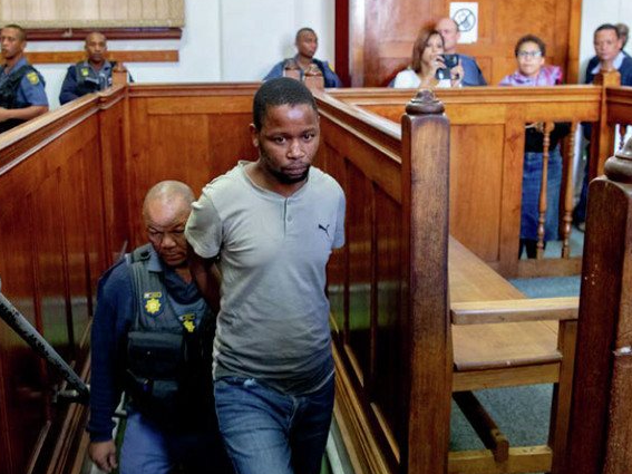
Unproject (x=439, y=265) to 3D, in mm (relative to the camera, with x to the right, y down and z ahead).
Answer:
(272, 64, 1840)

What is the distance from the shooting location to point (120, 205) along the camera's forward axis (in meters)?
4.50

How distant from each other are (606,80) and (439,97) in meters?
0.93

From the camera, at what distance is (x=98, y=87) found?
20.0 feet

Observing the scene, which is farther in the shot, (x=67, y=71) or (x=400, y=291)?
(x=67, y=71)

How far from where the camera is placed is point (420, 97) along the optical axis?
1.75 meters

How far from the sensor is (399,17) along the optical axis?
6.24m

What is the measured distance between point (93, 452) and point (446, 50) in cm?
420

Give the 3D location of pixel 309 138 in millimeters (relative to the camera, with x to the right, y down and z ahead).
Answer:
(-15, -218, 1863)

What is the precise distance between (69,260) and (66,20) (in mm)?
4534

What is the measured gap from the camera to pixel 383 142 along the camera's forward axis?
211 cm

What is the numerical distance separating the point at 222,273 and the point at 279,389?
0.30 meters

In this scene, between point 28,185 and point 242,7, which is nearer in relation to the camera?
point 28,185

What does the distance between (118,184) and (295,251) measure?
278 centimetres

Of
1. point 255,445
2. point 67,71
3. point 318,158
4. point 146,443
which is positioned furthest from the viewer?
point 67,71

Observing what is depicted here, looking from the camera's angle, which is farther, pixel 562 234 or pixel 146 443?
pixel 562 234

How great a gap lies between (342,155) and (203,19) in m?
4.50

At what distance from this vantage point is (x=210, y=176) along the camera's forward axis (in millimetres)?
4839

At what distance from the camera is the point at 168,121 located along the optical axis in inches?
188

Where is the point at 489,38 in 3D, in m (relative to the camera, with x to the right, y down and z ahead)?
(1.34, -1.53, 6.43)

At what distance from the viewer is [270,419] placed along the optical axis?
1929mm

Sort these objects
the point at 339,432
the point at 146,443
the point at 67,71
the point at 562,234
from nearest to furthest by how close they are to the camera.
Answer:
1. the point at 146,443
2. the point at 339,432
3. the point at 562,234
4. the point at 67,71

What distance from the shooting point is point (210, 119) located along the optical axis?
4.81m
